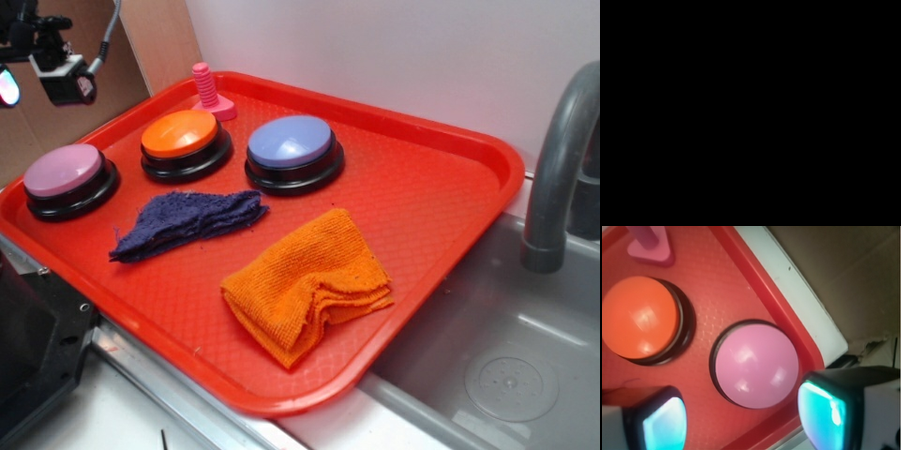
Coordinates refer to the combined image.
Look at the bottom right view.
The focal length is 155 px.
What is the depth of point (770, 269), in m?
0.175
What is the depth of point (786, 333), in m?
0.160
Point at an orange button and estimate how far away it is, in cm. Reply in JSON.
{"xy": [639, 317], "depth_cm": 12.2}
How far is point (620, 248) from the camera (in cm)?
15.9
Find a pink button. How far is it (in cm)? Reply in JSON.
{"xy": [756, 363], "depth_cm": 12.6}
